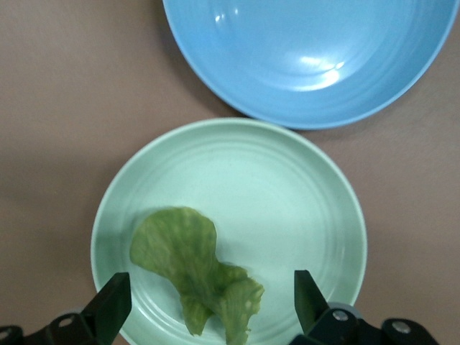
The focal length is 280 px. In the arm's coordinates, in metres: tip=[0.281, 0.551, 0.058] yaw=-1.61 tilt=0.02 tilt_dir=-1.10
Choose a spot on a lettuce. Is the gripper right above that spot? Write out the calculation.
Lettuce: pixel (193, 273)
Spot straight below the gripper: (215, 245)
Error right in the image: about -0.016 m
Error up in the image: about -0.017 m
Image right, in the arm's axes = (cos(yaw), sin(yaw)) = (cos(-1.61), sin(-1.61)) = (-0.039, -0.999)
Image up, in the arm's axes = (-sin(yaw), cos(yaw)) = (0.999, -0.039)
Move = error right * image right + error up * image up = -0.016 * (-0.039, -0.999) + (-0.017) * (0.999, -0.039) = (-0.016, 0.017) m
Goal = tip + move = (0.281, 0.551) + (-0.016, 0.017) = (0.265, 0.568) m
Length of the move = sqrt((-0.016)^2 + 0.017^2) = 0.023 m
Lined up (within 0.02 m)? 0.023 >= 0.02, so no
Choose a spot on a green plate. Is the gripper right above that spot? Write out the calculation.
Green plate: pixel (288, 201)
Spot straight below the gripper: (215, 245)
Error right in the image: about 0.056 m
Error up in the image: about 0.032 m
Image right, in the arm's axes = (cos(yaw), sin(yaw)) = (cos(-1.61), sin(-1.61)) = (-0.039, -0.999)
Image up, in the arm's axes = (-sin(yaw), cos(yaw)) = (0.999, -0.039)
Move = error right * image right + error up * image up = 0.056 * (-0.039, -0.999) + 0.032 * (0.999, -0.039) = (0.030, -0.057) m
Goal = tip + move = (0.281, 0.551) + (0.030, -0.057) = (0.311, 0.494) m
Length of the move = sqrt(0.030^2 + (-0.057)^2) = 0.064 m
Lined up (within 0.02 m)? 0.064 >= 0.02, so no
